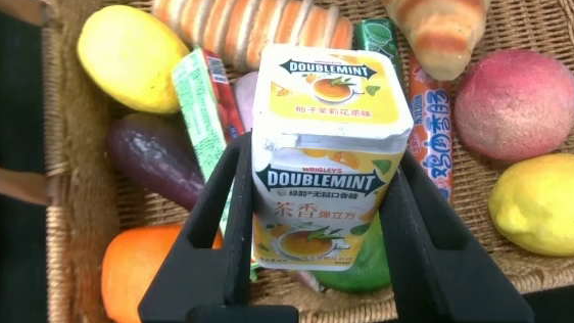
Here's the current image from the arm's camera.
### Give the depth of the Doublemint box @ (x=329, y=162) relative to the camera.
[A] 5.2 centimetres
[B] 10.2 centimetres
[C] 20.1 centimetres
B

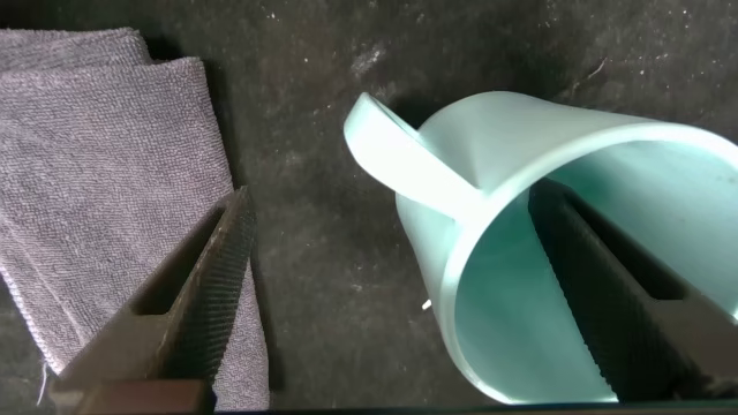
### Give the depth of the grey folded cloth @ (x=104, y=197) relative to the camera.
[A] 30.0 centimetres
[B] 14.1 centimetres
B

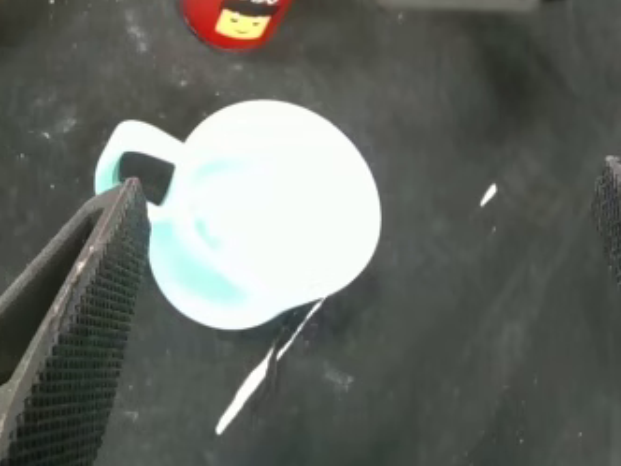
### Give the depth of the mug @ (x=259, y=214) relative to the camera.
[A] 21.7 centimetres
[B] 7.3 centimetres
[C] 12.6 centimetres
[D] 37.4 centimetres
A

